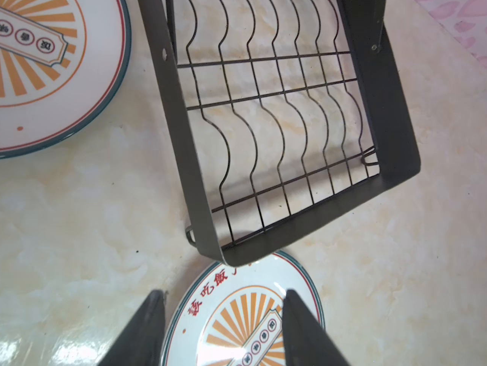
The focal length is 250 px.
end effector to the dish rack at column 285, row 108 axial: 232 mm
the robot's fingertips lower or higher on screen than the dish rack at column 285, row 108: lower
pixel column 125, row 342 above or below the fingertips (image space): below
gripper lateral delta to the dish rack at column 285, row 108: right 74 mm
